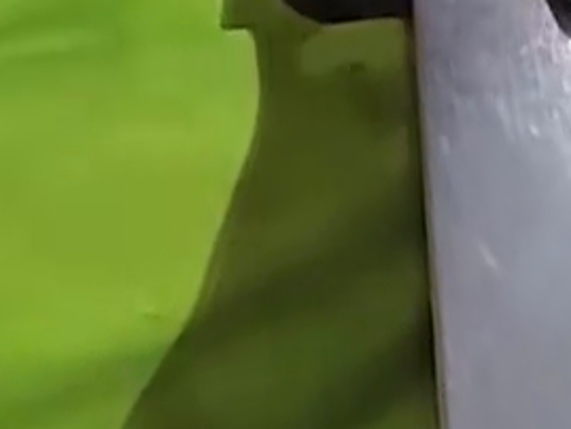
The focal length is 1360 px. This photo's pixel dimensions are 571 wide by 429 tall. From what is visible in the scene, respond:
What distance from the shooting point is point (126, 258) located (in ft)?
1.84

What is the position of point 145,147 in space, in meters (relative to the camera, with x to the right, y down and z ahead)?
(-0.058, -0.028, 0.580)

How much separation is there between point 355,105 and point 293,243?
0.06 metres

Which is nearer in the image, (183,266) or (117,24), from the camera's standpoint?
(183,266)

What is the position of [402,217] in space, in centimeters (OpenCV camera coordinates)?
(4.6, 0.1, 53.9)

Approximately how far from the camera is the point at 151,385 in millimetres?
595

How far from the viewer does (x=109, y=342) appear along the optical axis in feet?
1.84

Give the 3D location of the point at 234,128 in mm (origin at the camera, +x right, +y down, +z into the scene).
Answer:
(-21, -36, 571)

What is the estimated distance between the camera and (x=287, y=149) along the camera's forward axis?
57.5cm

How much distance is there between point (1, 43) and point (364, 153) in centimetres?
17.8

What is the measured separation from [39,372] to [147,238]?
2.71 inches

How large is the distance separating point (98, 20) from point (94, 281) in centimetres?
14.9

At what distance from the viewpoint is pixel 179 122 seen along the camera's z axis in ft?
1.93

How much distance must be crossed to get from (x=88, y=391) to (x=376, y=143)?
15.4 cm

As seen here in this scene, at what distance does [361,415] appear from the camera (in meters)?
0.61

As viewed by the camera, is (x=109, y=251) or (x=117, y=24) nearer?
(x=109, y=251)

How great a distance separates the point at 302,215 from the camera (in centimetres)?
56.4

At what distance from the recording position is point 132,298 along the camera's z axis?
21.89 inches

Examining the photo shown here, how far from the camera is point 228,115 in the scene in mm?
578
